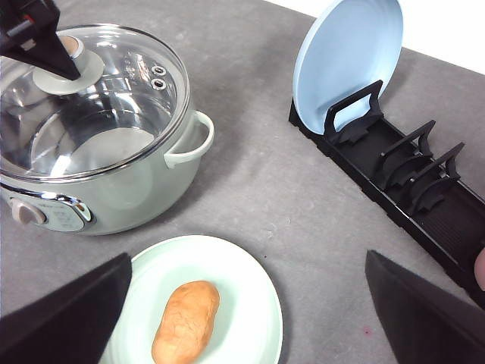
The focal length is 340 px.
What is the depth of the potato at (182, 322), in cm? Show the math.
Actual size: about 5.0 cm
Edge pixels: (163, 315), (210, 333)
Size in the image = sqrt((210 - 163)^2 + (333 - 315)^2) = 50 px
Depth = focal length * actual size / size in the image = 340 * 5.0 / 50 = 34.0 cm
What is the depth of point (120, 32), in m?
0.44
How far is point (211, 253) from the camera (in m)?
0.42
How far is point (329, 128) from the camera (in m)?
0.50
